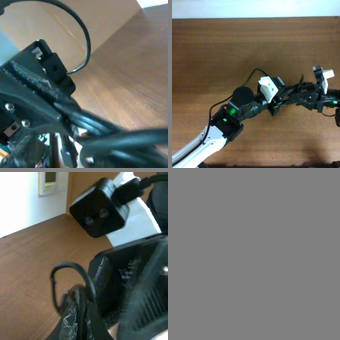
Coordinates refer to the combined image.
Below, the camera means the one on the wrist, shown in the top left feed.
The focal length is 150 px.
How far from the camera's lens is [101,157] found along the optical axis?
71 mm

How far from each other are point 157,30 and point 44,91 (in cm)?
66.4

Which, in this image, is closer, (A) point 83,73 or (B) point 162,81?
(B) point 162,81

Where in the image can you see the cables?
(88, 46)

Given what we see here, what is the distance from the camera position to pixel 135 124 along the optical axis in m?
0.382

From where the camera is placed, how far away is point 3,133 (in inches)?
5.34

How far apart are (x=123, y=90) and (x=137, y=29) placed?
415 millimetres

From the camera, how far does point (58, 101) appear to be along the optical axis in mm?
86

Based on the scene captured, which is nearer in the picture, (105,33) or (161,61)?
(161,61)

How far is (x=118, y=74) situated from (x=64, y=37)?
46.6 centimetres

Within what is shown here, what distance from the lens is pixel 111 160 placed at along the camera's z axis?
6.3 cm

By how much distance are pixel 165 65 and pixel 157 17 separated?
0.359 metres

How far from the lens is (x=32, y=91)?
0.320 ft

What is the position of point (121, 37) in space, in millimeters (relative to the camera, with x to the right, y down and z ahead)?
(192, -242, 825)

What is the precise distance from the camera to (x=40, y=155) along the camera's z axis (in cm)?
45.8

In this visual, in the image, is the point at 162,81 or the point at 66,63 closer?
the point at 162,81

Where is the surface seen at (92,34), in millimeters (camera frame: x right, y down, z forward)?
(47, -300, 933)

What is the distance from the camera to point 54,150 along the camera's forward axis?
507mm
